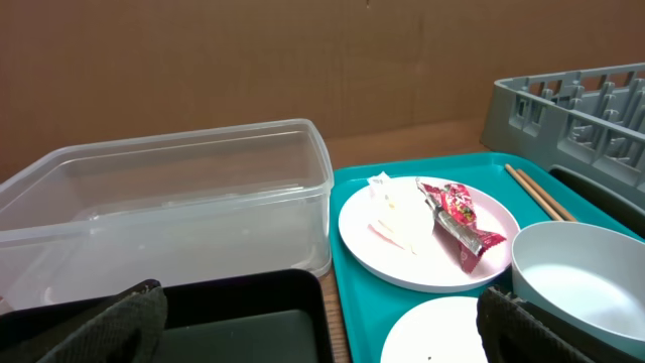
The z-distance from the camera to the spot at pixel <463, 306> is 0.231 meters.
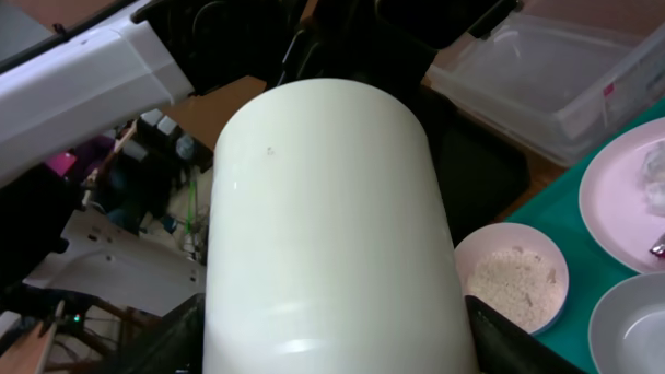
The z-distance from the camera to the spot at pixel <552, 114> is 0.353 meters.
